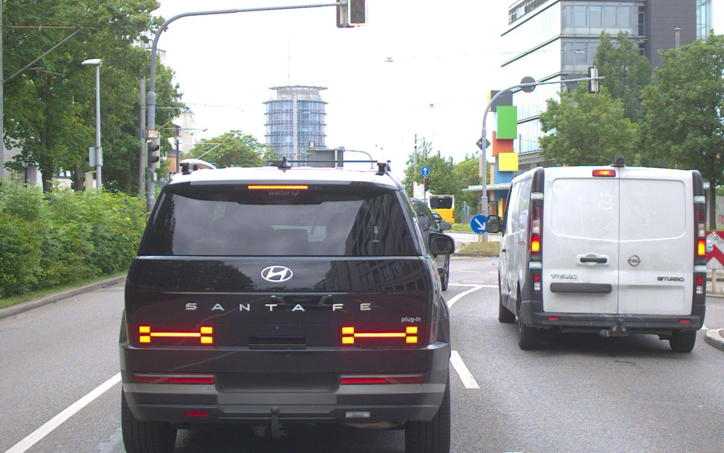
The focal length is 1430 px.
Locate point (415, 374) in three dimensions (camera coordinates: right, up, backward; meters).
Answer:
(0.28, -0.76, -7.36)

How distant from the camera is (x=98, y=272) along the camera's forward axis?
89.0ft

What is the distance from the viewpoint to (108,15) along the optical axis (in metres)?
50.4

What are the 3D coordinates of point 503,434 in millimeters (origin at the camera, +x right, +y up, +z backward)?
(950, -1390, -9607)

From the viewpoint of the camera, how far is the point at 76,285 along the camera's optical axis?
2536cm

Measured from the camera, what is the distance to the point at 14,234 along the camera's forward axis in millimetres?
21636

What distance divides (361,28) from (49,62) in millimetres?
17755

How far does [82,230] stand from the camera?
24625mm

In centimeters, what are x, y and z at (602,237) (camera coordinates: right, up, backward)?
(240, -11, -1425)

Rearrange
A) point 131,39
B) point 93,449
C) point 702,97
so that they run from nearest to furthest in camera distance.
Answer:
point 93,449
point 131,39
point 702,97

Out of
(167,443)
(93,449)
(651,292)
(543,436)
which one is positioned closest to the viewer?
(167,443)

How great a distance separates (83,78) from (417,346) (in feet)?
159

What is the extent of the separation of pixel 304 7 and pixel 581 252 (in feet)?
63.1

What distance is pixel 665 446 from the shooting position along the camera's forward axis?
30.0ft

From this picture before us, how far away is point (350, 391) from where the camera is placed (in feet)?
23.7

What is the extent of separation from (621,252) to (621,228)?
245 millimetres

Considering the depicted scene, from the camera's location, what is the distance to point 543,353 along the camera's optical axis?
15.0 meters

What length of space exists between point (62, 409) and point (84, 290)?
14.1 meters

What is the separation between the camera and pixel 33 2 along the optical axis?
151ft

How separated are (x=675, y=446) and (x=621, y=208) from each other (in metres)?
5.43

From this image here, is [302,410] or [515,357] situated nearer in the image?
[302,410]

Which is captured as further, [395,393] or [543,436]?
[543,436]

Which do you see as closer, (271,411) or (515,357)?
(271,411)
